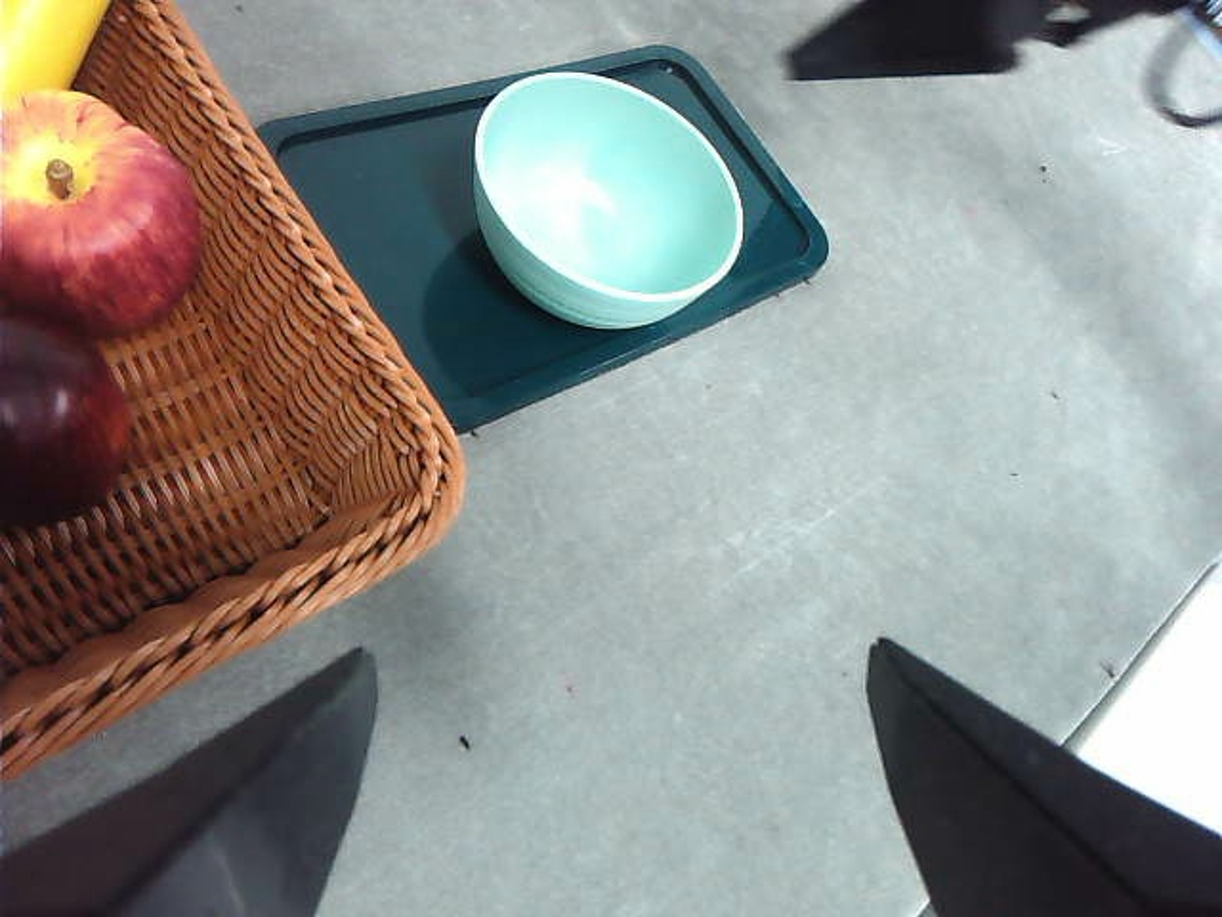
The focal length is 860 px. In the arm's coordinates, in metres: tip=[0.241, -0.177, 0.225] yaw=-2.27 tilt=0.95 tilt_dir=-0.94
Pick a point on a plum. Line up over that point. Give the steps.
Plum: at (54, 419)
Going straight down, the gripper lands at: (436, 855)
Offset right in the picture: about -0.126 m
Offset up in the picture: about 0.097 m
Picture right, in the arm's axes = (cos(yaw), sin(yaw)) = (cos(-2.27), sin(-2.27)) = (-0.644, -0.765)
Picture up, in the arm's axes = (-sin(yaw), cos(yaw)) = (0.765, -0.644)
Move = offset right * picture right + offset up * picture up = -0.126 * (-0.644, -0.765) + 0.097 * (0.765, -0.644) = (0.155, 0.034) m
Target = tip + move = (0.241, -0.177) + (0.155, 0.034) = (0.396, -0.143) m
Distance to move = sqrt(0.155^2 + 0.034^2) = 0.159 m
Lined up before moving (within 0.02 m)? 0.159 >= 0.02, so no
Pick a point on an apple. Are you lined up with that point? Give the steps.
Apple: at (96, 211)
Going straight down, the gripper lands at: (436, 855)
Offset right in the picture: about -0.131 m
Offset up in the picture: about 0.160 m
Picture right, in the arm's axes = (cos(yaw), sin(yaw)) = (cos(-2.27), sin(-2.27)) = (-0.644, -0.765)
Picture up, in the arm's axes = (-sin(yaw), cos(yaw)) = (0.765, -0.644)
Move = offset right * picture right + offset up * picture up = -0.131 * (-0.644, -0.765) + 0.160 * (0.765, -0.644) = (0.207, -0.003) m
Target = tip + move = (0.241, -0.177) + (0.207, -0.003) = (0.448, -0.180) m
Distance to move = sqrt(0.207^2 + (-0.003)^2) = 0.207 m
Lined up (within 0.02 m)? 0.207 >= 0.02, so no
